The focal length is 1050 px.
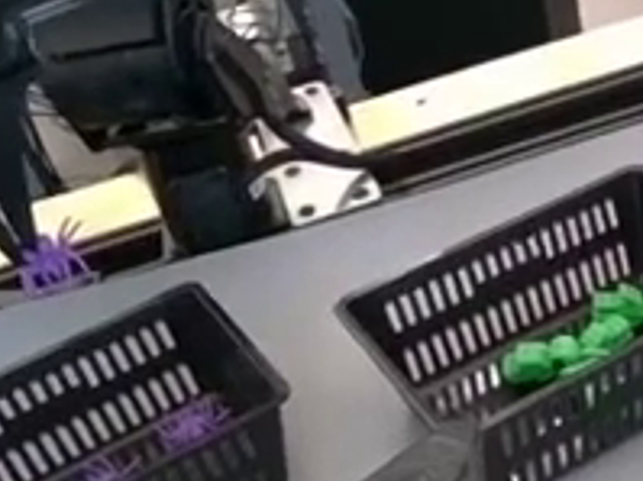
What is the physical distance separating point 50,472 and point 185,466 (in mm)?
107

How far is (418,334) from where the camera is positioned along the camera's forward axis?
44.7 cm

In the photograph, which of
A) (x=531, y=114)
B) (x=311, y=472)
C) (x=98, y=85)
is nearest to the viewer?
(x=311, y=472)

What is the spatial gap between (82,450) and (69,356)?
42mm

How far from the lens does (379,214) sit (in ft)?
1.936

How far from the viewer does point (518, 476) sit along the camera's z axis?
37.7cm

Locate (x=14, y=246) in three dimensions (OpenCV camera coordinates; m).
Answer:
(-0.111, 0.003, 0.430)

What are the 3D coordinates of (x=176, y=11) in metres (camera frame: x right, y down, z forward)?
(-0.062, -0.104, 0.512)

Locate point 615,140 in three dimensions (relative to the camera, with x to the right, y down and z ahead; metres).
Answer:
(0.169, -0.059, 0.586)

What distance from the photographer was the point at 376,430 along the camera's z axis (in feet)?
1.465

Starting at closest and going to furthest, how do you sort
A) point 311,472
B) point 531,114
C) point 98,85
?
point 311,472
point 98,85
point 531,114

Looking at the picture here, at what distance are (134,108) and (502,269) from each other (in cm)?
19.3

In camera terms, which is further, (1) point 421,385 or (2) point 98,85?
(2) point 98,85

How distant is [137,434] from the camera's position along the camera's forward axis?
0.479 meters

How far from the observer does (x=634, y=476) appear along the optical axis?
0.376 meters

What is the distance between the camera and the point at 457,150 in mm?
626

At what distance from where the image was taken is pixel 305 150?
0.601m

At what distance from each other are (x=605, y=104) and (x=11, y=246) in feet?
1.185

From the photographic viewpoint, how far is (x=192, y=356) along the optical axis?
0.482m

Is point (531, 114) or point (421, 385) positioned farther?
point (531, 114)

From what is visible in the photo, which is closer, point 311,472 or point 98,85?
point 311,472

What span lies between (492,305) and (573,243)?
0.047 meters

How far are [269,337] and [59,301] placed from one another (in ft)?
0.380
